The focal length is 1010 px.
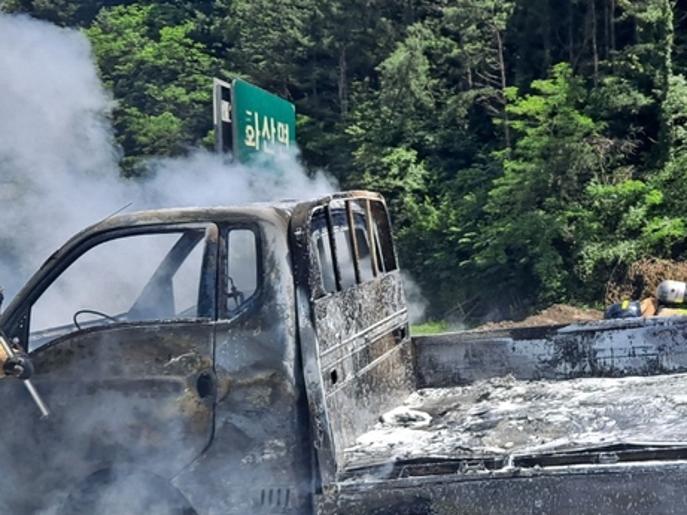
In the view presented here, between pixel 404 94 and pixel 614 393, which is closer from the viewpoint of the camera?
pixel 614 393

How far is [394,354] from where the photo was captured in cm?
588

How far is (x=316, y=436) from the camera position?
4.50m

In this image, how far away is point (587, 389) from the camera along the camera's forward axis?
5.67 m

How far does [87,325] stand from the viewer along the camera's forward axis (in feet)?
16.4

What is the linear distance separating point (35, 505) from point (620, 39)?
68.2 feet

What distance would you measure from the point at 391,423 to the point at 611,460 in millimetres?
1717

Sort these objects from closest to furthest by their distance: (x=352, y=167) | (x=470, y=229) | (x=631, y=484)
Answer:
1. (x=631, y=484)
2. (x=470, y=229)
3. (x=352, y=167)

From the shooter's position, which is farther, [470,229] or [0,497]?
[470,229]

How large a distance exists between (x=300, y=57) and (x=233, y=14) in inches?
185

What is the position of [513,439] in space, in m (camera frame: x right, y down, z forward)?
(0.82, 0.88, 4.79)

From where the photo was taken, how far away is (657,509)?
3770 millimetres

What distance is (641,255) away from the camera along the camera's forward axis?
1730 centimetres

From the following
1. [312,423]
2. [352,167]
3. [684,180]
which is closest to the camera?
[312,423]

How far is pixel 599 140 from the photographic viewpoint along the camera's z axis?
64.0 ft

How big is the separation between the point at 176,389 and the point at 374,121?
2238cm

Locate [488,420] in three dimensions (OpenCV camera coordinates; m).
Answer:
(0.76, 0.86, 5.24)

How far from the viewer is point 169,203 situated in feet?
24.3

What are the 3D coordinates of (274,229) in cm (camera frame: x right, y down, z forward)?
(-30, -12, 472)

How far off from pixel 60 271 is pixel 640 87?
1713 centimetres

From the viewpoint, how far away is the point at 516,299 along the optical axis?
20541 millimetres

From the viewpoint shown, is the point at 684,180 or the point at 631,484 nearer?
the point at 631,484

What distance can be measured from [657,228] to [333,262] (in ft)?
43.6
